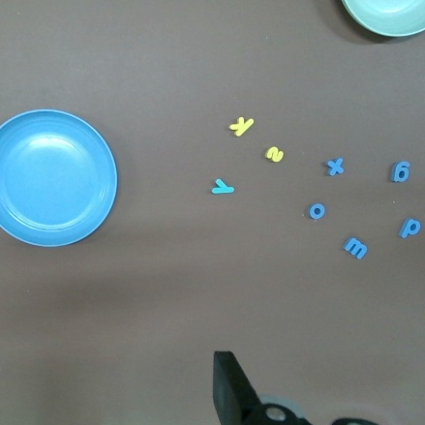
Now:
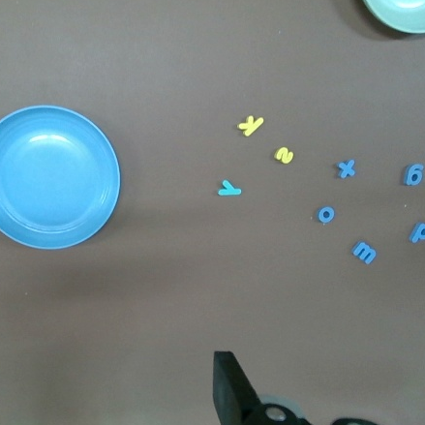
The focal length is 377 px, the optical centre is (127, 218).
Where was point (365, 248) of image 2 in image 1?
[356, 243]
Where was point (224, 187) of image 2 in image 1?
[217, 185]
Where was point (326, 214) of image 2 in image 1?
[317, 211]
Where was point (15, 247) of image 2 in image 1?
[17, 245]
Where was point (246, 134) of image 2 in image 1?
[237, 134]
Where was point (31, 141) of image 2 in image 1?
[32, 144]
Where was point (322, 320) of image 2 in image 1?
[317, 315]
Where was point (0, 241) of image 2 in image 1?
[3, 240]
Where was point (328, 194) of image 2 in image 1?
[318, 191]
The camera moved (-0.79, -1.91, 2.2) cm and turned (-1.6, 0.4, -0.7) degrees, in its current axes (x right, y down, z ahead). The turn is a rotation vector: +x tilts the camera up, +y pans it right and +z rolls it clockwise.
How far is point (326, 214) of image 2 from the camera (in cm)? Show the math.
Same point in image 1: (317, 211)
Lens distortion: small
With the camera's turn undone = (317, 211) rotated by (1.6, -0.4, 0.7) degrees = (314, 203)
Disparity in x = 314 - 326 = -12 px
Pixels from centre = 314 - 127 = 187 px
Depth = (focal length · move right - pixels from centre · move ahead) / disparity = (377 · (-0.79) - 187 · 2.2) / (-12) = (-297.83 - 411.4) / (-12) = -709.23 / (-12) = 59.1 cm
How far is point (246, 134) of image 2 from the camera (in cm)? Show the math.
Same point in image 1: (237, 134)
Lens distortion: small
With the camera's turn undone = (237, 134) rotated by (1.6, -0.4, 0.7) degrees = (236, 124)
Disparity in x = 236 - 246 = -10 px
Pixels from centre = 236 - 127 = 109 px
Depth = (focal length · move right - pixels from centre · move ahead) / disparity = (377 · (-0.79) - 109 · 2.2) / (-10) = (-297.83 - 239.8) / (-10) = -537.63 / (-10) = 53.8 cm
